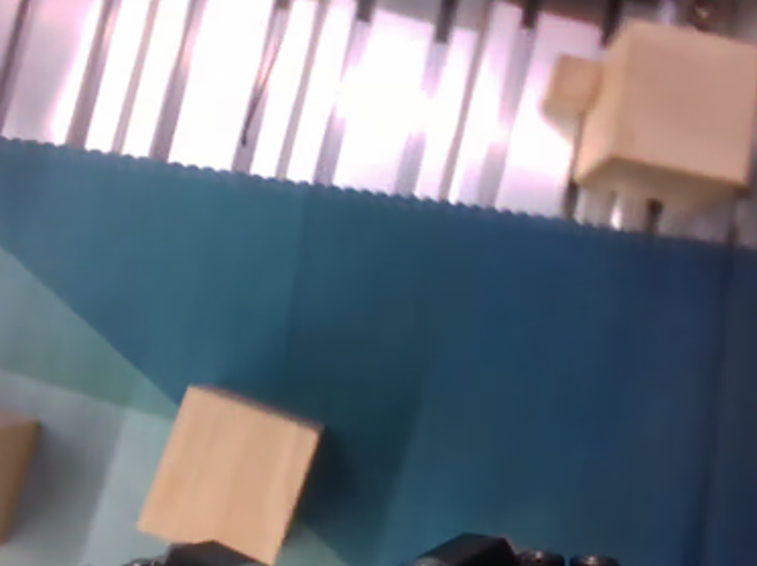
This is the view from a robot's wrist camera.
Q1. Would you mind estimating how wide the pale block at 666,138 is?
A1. ~0.067 m

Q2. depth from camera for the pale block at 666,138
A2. ~0.386 m

